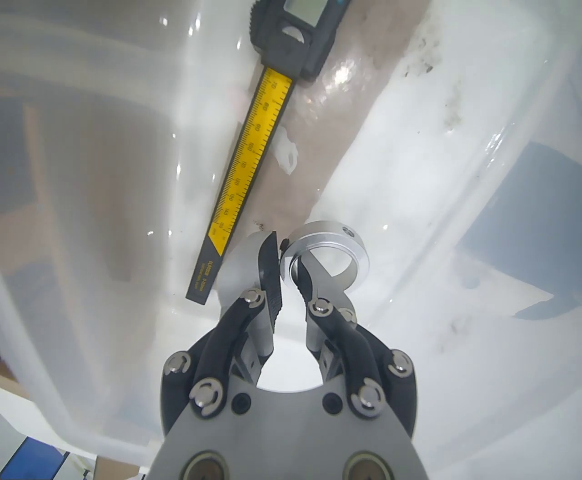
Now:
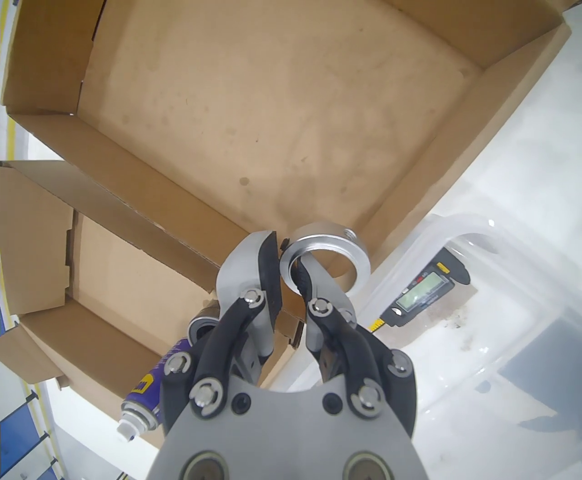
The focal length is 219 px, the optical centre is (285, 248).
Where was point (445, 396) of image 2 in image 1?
[435, 241]
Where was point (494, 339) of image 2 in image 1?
[499, 97]
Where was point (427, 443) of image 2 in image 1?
[422, 330]
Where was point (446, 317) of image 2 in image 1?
[407, 59]
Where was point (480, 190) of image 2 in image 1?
out of view
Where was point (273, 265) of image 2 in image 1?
on the gripper
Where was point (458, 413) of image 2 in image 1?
[460, 268]
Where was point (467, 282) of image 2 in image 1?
out of view
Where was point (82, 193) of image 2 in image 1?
out of view
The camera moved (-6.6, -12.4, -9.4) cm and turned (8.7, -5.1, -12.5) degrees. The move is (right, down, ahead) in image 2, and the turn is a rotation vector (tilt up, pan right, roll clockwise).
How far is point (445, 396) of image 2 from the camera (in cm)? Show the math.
Match in image 1: (435, 241)
Lens distortion: too large to triangulate
Depth by eye ≈ 22.7 cm
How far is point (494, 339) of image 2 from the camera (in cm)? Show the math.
Match in image 1: (499, 97)
Lens distortion: too large to triangulate
Depth by eye ≈ 19.5 cm
